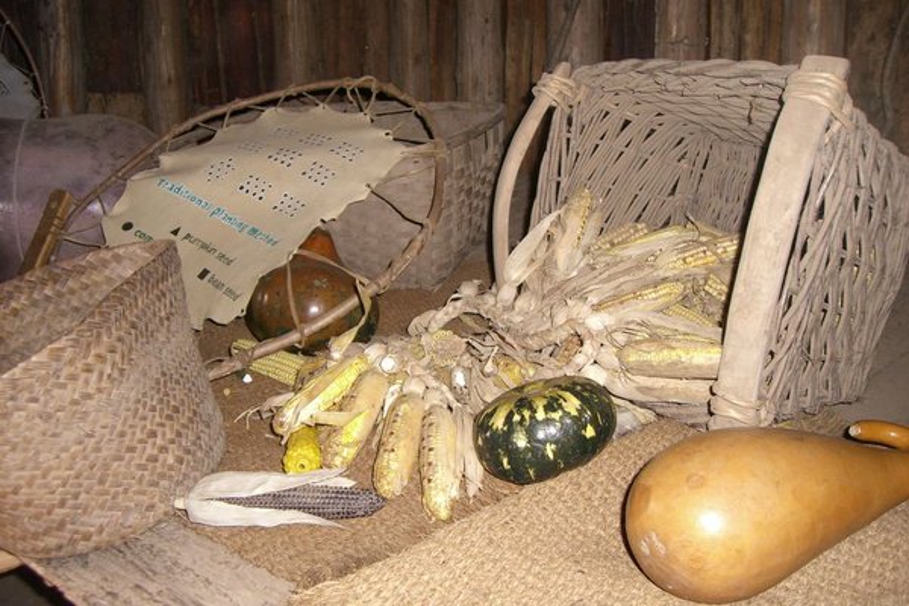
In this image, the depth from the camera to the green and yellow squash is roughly 1.29 metres.
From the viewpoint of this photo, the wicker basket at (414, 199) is 1.88 metres away.
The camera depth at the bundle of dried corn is 1.45 metres.
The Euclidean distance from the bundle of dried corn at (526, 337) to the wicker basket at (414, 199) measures 0.51 metres.
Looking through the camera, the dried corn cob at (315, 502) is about 1.32 metres away.
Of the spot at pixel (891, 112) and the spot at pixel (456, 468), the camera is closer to the spot at pixel (456, 468).
